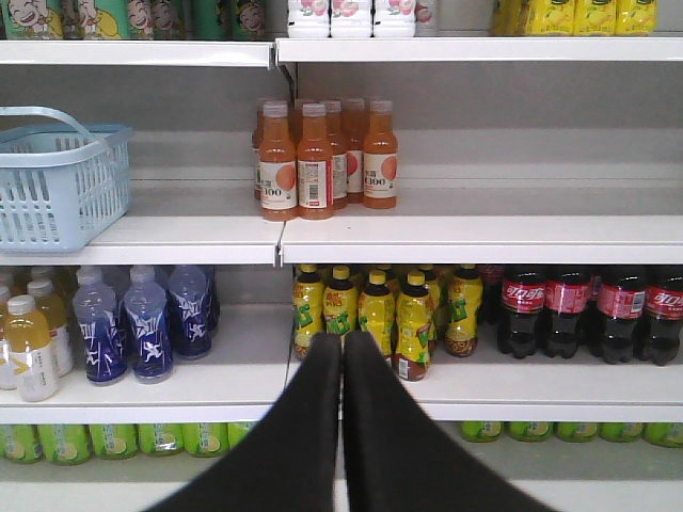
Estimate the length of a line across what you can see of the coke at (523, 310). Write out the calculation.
True size ~ 6.8 cm
Opposite edges: (502, 308), (539, 312)
Size in pixels = sqrt((539 - 502)**2 + (312 - 308)**2) = 37 px
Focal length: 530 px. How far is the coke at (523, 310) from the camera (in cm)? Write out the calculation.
Distance = focal length * true size / size in pixels = 530 * 6.8 / 37 = 97.4 cm
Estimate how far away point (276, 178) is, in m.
0.899
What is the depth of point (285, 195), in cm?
91.4
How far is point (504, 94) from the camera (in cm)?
108.4
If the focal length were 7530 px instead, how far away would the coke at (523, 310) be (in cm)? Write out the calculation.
Distance = focal length * true size / size in pixels = 7530 * 6.8 / 37 = 1383.9 cm
